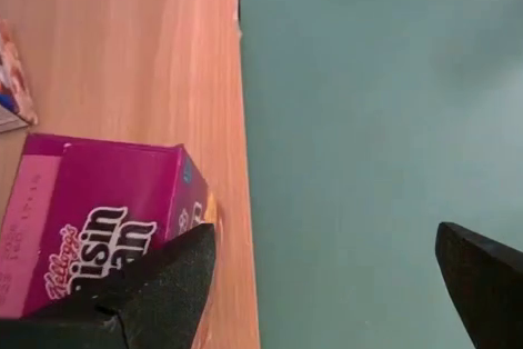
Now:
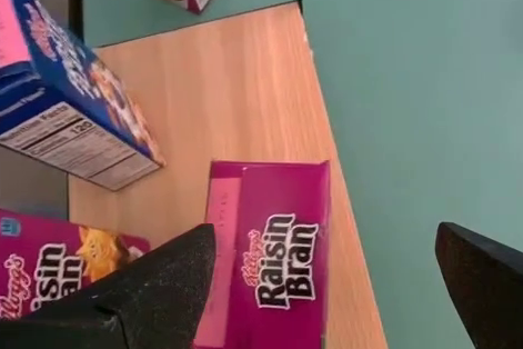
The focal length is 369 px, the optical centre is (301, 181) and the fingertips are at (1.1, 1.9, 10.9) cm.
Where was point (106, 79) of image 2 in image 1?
out of view
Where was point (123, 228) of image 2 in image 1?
out of view
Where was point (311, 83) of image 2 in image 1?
[232, 67]
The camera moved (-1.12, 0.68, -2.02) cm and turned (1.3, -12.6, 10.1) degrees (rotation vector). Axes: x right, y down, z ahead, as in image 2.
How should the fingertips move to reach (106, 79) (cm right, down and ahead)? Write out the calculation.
In image 1: out of view, so can't triangulate
Estimated depth ≈ 22.5 cm
Right of the camera = (x - centre x) · depth / focal length = (106 - 301) · 22.5 / 369 = -11.9 cm
Down from the camera = (y - centre y) · depth / focal length = (79 - 181) · 22.5 / 369 = -6.2 cm
From the fingertips = (right, down, depth) - fingertips = (-11.9, -6.2, 22.5) - (1.1, 1.9, 10.9) = (-13.0, -8.1, 11.6) cm
Would the fingertips close on that exact spot? no
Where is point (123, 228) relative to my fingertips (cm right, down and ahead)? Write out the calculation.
In image 1: out of view, so can't triangulate
Estimated depth ≈ 25.5 cm
Right of the camera = (x - centre x) · depth / focal length = (123 - 301) · 25.5 / 369 = -12.3 cm
Down from the camera = (y - centre y) · depth / focal length = (228 - 181) · 25.5 / 369 = 3.2 cm
From the fingertips = (right, down, depth) - fingertips = (-12.3, 3.2, 25.5) - (1.1, 1.9, 10.9) = (-13.4, 1.3, 14.6) cm
Would the fingertips close on that exact spot? no
